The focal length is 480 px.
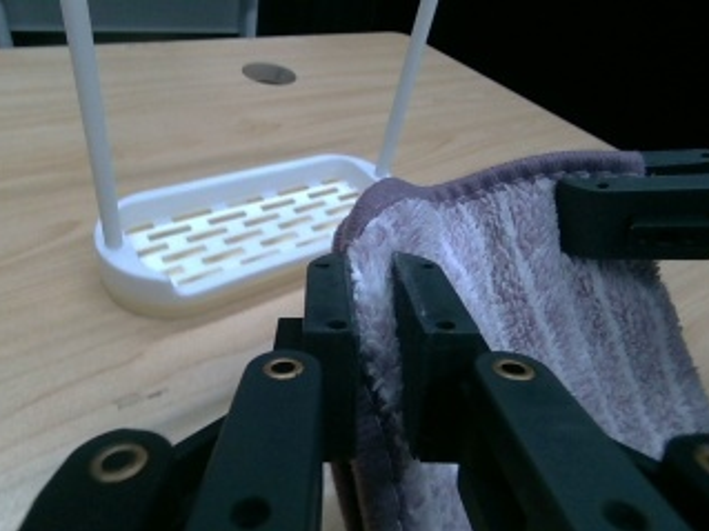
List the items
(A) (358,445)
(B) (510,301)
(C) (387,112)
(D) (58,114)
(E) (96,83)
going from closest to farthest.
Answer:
(A) (358,445), (B) (510,301), (E) (96,83), (D) (58,114), (C) (387,112)

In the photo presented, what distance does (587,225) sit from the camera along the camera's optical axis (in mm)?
128

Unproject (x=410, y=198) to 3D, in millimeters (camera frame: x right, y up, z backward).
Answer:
(13, 16, -119)

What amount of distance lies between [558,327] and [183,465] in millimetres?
98

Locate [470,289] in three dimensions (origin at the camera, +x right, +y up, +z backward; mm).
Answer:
(27, -6, -117)

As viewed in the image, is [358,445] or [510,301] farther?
[510,301]

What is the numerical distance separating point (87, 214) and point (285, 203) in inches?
4.20

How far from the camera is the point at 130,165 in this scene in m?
0.289

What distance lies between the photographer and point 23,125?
295 millimetres

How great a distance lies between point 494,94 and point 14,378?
0.491 m

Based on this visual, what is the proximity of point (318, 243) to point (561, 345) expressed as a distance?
5.94 inches

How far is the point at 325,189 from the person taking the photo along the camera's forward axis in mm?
292

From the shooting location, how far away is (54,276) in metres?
0.213

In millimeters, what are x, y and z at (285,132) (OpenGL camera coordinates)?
(-52, 100, -360)

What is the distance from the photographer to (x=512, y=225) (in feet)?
0.434

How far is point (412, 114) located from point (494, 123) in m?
0.082

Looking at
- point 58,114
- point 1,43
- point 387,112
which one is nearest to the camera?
point 58,114

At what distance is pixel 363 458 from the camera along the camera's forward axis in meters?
0.083

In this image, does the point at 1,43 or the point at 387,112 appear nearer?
the point at 387,112

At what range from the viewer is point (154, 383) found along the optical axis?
18.7 cm

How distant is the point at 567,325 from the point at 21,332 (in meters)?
0.202

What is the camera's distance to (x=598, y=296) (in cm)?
13.4
